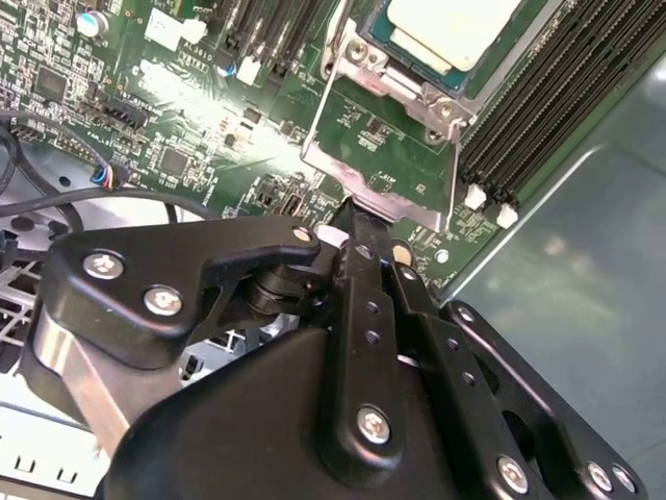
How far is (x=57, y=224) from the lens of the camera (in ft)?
0.76

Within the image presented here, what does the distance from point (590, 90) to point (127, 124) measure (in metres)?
0.21

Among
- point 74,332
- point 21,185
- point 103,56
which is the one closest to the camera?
point 74,332

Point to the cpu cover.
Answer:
[390,201]

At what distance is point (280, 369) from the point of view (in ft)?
0.24

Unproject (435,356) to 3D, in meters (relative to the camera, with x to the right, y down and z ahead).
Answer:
(0.022, 0.023, 0.088)

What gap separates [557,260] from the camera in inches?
8.56

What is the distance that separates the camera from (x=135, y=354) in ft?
0.22

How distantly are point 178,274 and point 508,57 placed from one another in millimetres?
164

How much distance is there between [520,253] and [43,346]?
0.21 meters

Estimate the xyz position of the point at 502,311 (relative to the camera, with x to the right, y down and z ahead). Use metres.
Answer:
(0.100, 0.037, 0.241)

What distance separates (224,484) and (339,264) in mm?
70

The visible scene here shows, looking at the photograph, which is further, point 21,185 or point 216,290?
point 21,185

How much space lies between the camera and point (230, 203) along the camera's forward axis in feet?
0.69

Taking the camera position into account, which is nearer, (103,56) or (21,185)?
(103,56)

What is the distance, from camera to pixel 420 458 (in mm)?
69

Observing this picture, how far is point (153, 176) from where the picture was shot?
202 millimetres

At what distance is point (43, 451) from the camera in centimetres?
18.7
